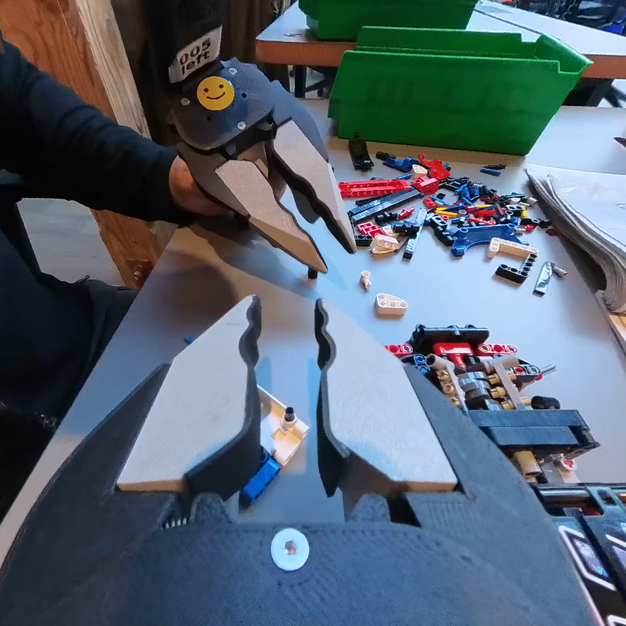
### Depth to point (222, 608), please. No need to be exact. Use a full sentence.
Measured from the camera, point (222, 608) is 40mm away.

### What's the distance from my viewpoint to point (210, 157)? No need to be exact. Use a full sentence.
Along the camera's viewing axis, point (210, 157) is 220mm out.

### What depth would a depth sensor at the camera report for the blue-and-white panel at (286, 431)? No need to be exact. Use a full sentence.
The z-distance from the camera to the blue-and-white panel at (286, 431) is 176mm.

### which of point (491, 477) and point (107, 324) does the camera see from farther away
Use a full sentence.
In this photo, of point (491, 477) and point (107, 324), the more distant one is point (107, 324).

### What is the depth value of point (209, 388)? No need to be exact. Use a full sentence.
The distance between the camera and point (209, 388) comes out to 83mm.

